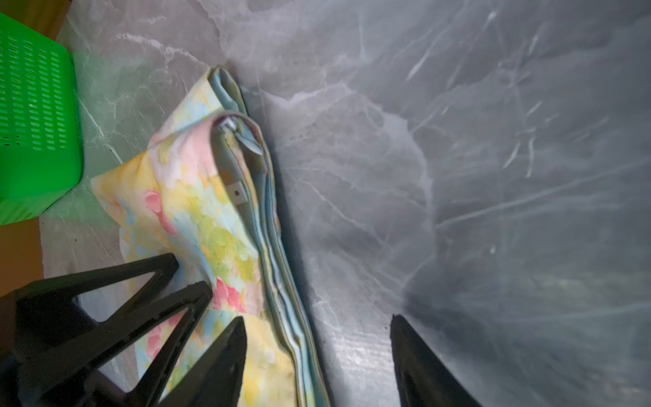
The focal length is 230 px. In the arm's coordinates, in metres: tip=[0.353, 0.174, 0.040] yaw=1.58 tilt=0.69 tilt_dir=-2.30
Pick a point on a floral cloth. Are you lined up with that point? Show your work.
Floral cloth: at (188, 199)
Where the gripper would land if it went straight down: (348, 301)
Offset right in the picture ≈ -0.091 m
Offset up in the picture ≈ 0.049 m
Picture right, in the arm's axes = (cos(yaw), sin(yaw)) = (cos(1.58), sin(1.58)) = (-0.009, 1.000)
Picture up, in the arm's axes = (-sin(yaw), cos(yaw)) = (-1.000, -0.009)
Move = offset right × picture right + offset up × picture up = -0.091 × (-0.009, 1.000) + 0.049 × (-1.000, -0.009) = (-0.048, -0.091) m
Target = tip + move = (0.353, 0.174) + (-0.048, -0.091) = (0.305, 0.083) m
Length of the move = √((-0.048)² + (-0.091)²) = 0.103 m
Lined up (within 0.02 m)? 0.103 ≥ 0.02, so no
